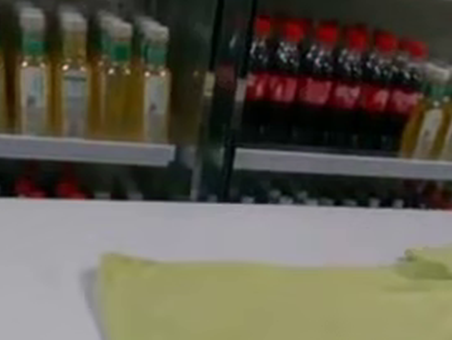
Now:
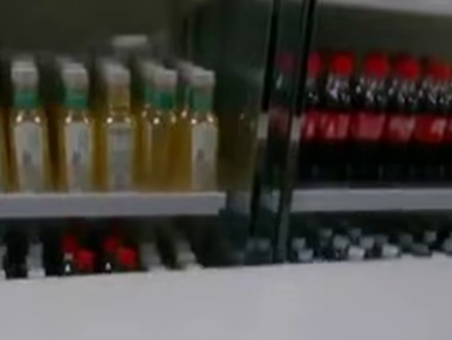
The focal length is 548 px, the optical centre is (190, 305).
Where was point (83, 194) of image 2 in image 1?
[38, 138]
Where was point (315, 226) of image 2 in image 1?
[265, 186]
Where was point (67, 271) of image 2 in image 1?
hidden
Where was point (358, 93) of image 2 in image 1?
[308, 59]
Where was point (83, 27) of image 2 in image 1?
out of view
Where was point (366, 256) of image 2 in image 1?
hidden
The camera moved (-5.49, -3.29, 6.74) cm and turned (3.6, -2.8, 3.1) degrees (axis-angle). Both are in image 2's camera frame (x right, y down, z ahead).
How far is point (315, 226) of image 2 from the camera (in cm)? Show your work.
In image 1: (265, 186)
Lens distortion: small
With the camera's turn undone = (265, 186) rotated by (-3.6, 2.8, -3.1) degrees = (286, 216)
Shift in x = 286 − 315 = -29 px
Pixels from centre = 286 − 190 = 96 px
Depth = (focal length × move right − pixels from centre × move ahead) ÷ shift = (548 × (-5.49) − 96 × 6.74) ÷ (-29) = (-3008.52 − 647.04) ÷ (-29) = -3655.56 ÷ (-29) = 126.1 cm
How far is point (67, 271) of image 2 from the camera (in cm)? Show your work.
In image 1: hidden, so can't triangulate
Estimated depth ≈ 98.1 cm
